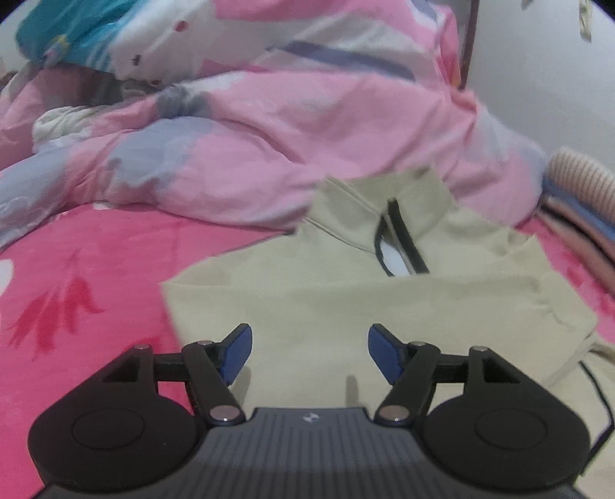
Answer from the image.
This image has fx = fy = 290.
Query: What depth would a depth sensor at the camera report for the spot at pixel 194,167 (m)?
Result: 0.340 m
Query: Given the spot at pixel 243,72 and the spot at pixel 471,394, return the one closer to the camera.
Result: The spot at pixel 471,394
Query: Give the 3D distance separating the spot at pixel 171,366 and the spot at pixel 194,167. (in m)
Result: 0.317 m
